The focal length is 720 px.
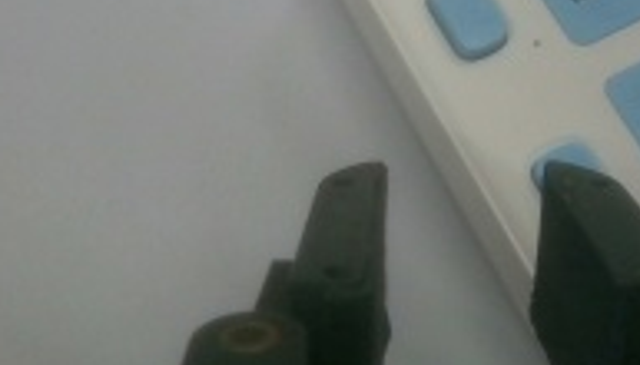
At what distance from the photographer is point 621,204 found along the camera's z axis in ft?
0.277

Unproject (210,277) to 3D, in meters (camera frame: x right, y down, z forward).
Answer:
(-0.024, 0.021, 0.165)

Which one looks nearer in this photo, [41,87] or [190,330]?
[190,330]

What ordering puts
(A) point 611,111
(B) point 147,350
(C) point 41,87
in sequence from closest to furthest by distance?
(A) point 611,111, (B) point 147,350, (C) point 41,87

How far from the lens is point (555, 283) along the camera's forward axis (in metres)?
0.088

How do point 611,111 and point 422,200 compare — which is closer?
point 611,111

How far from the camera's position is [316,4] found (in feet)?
0.597

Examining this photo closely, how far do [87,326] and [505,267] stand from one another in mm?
92

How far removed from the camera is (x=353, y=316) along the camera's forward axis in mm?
73

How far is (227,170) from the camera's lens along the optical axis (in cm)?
17.2

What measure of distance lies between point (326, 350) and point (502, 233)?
70 millimetres

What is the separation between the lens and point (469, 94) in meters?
0.140

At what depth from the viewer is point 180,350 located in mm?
161

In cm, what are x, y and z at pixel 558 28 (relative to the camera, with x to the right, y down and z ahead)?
(4.8, -3.1, 14.1)

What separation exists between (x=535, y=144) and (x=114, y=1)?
0.371 feet

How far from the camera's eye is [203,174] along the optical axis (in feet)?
0.565

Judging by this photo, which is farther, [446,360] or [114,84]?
[114,84]

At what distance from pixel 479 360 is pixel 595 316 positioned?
82mm

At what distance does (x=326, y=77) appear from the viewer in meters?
0.176

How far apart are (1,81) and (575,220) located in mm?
151

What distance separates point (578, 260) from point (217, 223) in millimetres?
102

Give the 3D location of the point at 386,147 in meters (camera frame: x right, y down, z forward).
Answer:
(0.016, -0.008, 0.169)

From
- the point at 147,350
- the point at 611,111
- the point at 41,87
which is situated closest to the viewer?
the point at 611,111
